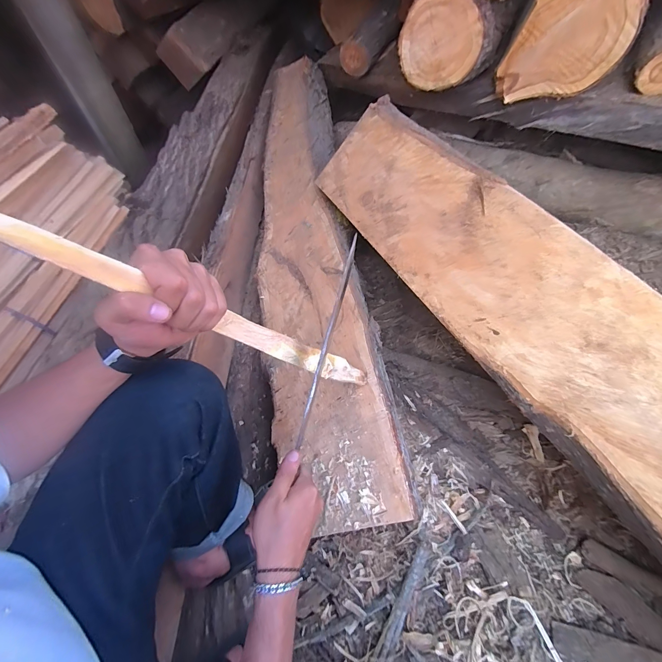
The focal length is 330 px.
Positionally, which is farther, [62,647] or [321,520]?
[321,520]

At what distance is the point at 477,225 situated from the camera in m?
0.68

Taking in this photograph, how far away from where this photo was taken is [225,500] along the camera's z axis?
51.1 cm

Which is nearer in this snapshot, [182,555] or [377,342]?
[182,555]

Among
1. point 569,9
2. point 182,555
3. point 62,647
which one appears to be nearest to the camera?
point 62,647

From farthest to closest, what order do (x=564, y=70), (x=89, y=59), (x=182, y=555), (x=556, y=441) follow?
(x=89, y=59) > (x=564, y=70) > (x=556, y=441) > (x=182, y=555)

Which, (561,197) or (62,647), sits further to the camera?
(561,197)

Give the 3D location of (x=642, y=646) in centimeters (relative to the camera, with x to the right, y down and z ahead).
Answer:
(57.1, 57.9, 60.2)

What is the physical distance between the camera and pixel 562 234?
0.59 meters

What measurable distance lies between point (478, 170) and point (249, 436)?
30.93 inches

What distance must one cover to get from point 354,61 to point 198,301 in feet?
4.22

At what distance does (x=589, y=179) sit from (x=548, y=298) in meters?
0.67

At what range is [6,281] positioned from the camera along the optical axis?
78.6 cm

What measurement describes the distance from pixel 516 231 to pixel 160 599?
948mm

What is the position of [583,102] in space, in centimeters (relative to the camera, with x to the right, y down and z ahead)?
(61.2, -55.4, 79.4)

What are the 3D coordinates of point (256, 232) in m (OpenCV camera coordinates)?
(-0.256, -0.339, 1.129)

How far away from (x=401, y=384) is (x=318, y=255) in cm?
42.3

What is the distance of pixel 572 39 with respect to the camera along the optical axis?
0.72 m

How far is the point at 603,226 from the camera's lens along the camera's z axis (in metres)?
1.01

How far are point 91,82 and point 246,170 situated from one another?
69.0 cm

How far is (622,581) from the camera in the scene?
25.61 inches

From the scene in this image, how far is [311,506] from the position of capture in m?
0.38

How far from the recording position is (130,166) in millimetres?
1429
